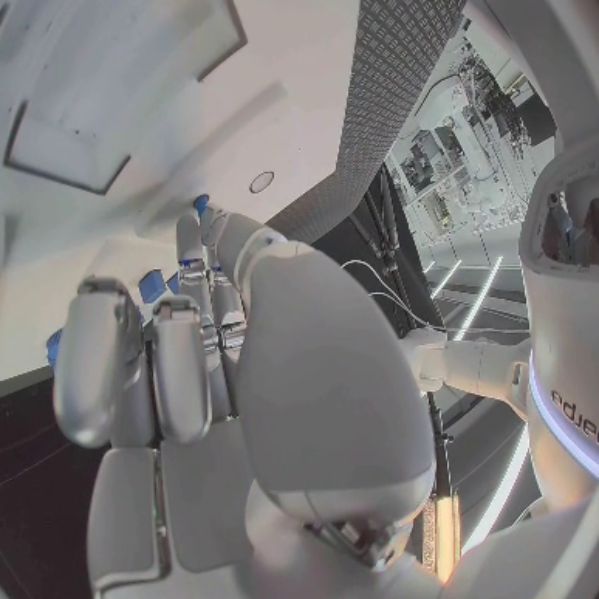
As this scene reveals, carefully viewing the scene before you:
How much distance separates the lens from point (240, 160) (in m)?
0.115

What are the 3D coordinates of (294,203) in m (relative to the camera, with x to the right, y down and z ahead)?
(-0.005, -0.100, 0.262)

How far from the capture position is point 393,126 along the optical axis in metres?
0.204

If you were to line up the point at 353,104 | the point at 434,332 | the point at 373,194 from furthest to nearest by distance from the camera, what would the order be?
the point at 373,194
the point at 434,332
the point at 353,104

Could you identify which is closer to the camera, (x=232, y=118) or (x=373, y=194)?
(x=232, y=118)

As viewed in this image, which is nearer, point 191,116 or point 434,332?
point 191,116

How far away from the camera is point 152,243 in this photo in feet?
0.413

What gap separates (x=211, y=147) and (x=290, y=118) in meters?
0.054

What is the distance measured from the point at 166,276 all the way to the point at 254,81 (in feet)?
0.540

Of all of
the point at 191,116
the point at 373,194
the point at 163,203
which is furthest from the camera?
the point at 373,194

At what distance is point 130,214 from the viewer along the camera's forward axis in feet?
0.291

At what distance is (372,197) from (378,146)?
515 millimetres

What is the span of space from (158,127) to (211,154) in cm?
3.8

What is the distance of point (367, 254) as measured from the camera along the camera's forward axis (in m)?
0.704

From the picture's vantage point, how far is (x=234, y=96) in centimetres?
7.4

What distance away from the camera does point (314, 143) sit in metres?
0.158

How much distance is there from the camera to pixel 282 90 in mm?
89

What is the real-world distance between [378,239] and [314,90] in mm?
669

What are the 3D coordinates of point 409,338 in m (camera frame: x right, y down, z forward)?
(0.262, 0.074, 0.462)

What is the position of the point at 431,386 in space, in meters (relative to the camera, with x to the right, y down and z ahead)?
(0.314, 0.162, 0.432)

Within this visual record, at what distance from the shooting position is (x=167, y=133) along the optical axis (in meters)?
0.065

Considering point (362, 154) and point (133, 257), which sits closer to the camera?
point (133, 257)
